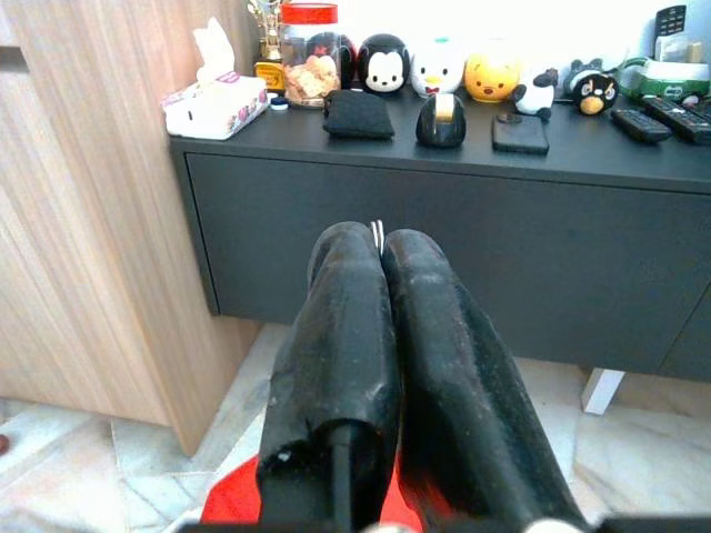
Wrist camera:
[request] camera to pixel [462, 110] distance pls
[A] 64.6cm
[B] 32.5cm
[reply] [A]
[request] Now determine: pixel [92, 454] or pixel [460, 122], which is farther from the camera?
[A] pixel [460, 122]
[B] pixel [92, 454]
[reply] [B]
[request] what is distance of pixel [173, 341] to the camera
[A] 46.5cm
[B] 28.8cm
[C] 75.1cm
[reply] [C]
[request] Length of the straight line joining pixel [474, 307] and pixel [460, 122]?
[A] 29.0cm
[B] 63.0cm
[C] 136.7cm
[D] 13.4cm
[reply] [B]
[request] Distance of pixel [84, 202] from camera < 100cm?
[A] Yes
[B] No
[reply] [A]
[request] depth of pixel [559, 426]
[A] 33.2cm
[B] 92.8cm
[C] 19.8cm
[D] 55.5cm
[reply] [B]
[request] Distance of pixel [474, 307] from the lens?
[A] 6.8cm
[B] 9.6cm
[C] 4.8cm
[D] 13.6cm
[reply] [A]
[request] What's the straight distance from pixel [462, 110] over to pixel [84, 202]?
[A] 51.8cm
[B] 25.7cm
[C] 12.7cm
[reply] [A]
